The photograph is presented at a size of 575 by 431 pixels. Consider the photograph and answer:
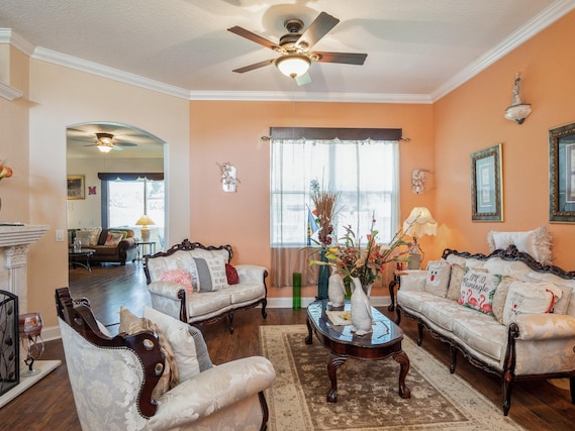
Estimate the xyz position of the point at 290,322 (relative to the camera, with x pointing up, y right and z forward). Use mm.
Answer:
(-1325, 35, 4099)

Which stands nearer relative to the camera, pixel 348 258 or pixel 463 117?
pixel 348 258

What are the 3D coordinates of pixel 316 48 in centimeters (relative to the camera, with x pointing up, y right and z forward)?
(176, 31, 351)

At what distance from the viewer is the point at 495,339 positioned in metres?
2.36

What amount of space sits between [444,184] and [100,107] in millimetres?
4527

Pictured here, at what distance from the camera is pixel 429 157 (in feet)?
16.1

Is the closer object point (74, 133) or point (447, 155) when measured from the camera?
point (447, 155)

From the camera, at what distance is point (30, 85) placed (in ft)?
11.2

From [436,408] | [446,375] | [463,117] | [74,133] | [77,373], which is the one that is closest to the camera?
[77,373]

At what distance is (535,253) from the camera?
2925mm

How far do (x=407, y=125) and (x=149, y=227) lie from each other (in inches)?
288

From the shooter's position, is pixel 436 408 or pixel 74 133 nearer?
pixel 436 408

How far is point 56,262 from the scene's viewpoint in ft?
11.6

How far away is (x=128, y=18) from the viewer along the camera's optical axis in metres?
2.87

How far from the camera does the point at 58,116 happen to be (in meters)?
3.57

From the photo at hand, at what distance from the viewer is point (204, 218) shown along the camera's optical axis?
15.3 ft

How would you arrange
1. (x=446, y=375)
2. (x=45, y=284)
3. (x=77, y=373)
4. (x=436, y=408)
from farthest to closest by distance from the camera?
(x=45, y=284), (x=446, y=375), (x=436, y=408), (x=77, y=373)

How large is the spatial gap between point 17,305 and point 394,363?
315 cm

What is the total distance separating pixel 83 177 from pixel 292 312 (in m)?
7.61

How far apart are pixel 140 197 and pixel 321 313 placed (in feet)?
25.7

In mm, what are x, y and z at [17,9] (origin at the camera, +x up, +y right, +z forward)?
(1725, -2258, 2726)

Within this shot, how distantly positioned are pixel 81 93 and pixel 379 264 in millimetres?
3729

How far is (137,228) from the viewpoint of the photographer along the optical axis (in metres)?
9.21
